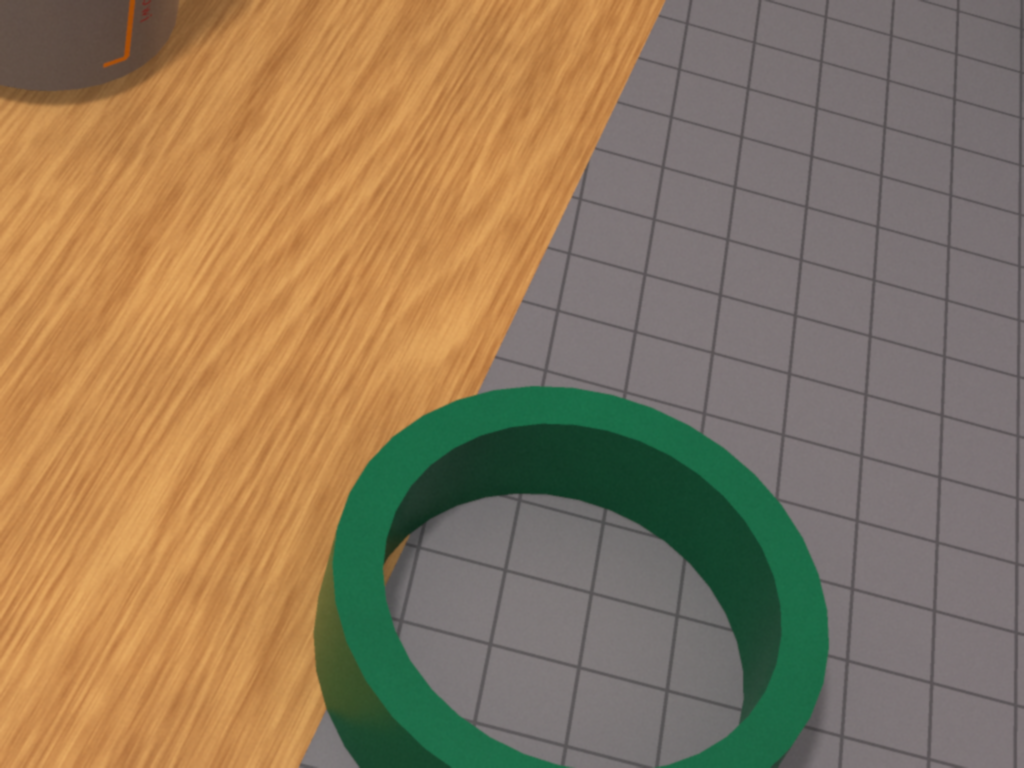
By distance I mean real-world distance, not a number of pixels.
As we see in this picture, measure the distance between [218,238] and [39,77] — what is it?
5.3 cm

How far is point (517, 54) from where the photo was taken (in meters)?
0.52

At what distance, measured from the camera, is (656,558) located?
433 millimetres

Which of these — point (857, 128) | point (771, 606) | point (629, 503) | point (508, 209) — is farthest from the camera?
point (857, 128)

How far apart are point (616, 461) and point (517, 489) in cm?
2.2

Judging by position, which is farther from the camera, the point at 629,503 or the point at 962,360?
the point at 962,360

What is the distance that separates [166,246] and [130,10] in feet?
0.17

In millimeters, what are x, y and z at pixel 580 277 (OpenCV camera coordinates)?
(15, -24, 477)

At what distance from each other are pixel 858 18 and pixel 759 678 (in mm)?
217

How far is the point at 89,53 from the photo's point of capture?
0.46 m

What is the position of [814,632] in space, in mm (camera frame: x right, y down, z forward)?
(57, 47, 400)

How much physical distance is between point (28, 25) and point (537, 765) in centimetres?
19.7

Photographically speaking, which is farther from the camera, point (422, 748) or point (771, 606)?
point (771, 606)

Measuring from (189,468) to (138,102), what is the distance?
0.10 m

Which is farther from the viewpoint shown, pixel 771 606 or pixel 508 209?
pixel 508 209

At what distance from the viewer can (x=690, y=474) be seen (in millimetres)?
419

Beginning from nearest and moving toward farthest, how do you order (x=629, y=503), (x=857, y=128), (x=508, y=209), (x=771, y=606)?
(x=771, y=606) → (x=629, y=503) → (x=508, y=209) → (x=857, y=128)

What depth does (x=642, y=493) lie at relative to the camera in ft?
1.41

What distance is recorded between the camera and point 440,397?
447 mm

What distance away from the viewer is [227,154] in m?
0.48

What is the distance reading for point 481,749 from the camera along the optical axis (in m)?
0.37

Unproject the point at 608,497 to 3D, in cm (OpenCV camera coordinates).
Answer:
(2.0, 2.3, 43.5)

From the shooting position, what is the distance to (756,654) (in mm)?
412
